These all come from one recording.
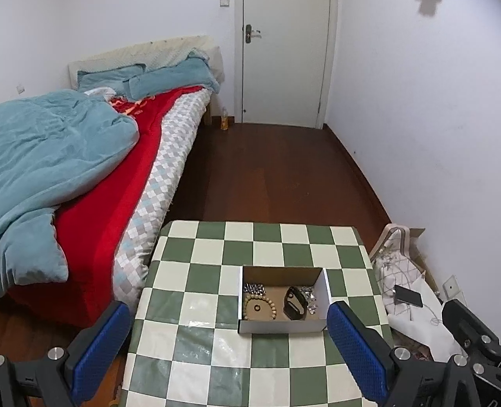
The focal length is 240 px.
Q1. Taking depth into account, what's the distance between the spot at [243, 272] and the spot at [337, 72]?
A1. approximately 219.8 centimetres

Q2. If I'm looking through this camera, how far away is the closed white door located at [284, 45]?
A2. approximately 185.6 centimetres

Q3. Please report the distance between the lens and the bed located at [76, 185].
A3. approximately 58.7 centimetres

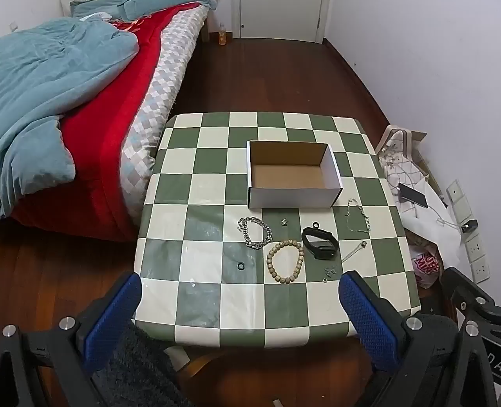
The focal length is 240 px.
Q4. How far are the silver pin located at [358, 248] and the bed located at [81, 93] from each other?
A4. approximately 84.8 centimetres

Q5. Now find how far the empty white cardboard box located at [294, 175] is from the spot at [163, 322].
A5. approximately 39.6 centimetres

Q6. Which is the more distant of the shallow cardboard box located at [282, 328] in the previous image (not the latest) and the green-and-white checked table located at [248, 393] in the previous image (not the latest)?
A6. the shallow cardboard box

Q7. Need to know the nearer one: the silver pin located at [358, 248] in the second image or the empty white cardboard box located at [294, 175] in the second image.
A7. the silver pin

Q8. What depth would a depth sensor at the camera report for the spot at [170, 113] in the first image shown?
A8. approximately 124.9 centimetres

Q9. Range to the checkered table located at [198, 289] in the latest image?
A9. approximately 38.7 centimetres

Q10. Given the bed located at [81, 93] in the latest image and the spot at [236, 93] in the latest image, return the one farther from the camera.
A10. the spot at [236, 93] in the latest image

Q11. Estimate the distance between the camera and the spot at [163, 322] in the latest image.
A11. approximately 35.0 centimetres

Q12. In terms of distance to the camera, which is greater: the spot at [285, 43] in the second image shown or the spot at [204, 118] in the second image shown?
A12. the spot at [285, 43] in the second image shown

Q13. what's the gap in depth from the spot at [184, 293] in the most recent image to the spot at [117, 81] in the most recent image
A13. approximately 27.6 centimetres

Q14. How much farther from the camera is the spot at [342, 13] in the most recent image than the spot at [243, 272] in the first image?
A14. 100.1 centimetres

